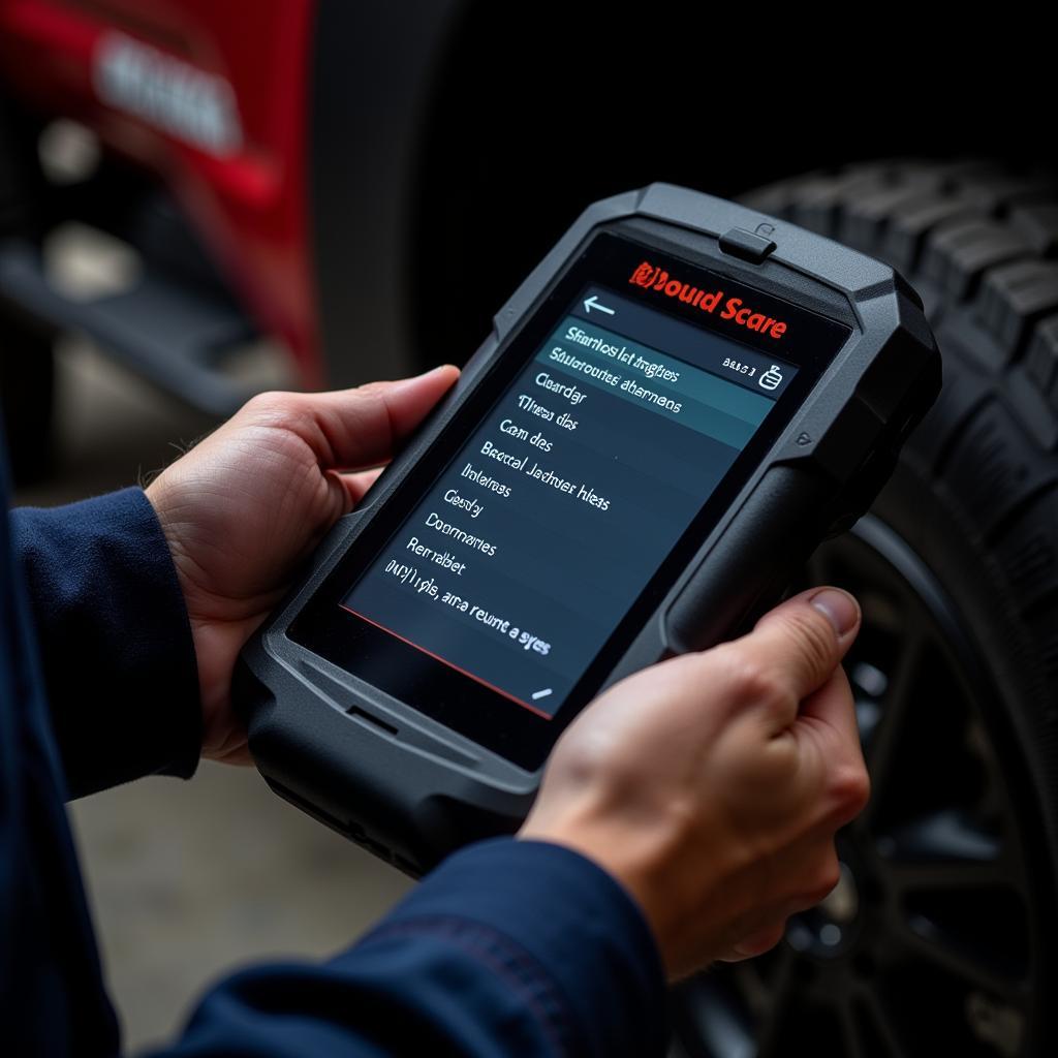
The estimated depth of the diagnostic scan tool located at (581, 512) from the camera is 25.0 inches.
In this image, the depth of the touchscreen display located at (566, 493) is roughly 25.2 inches.
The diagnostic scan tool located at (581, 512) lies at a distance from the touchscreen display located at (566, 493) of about 0.3 inches.
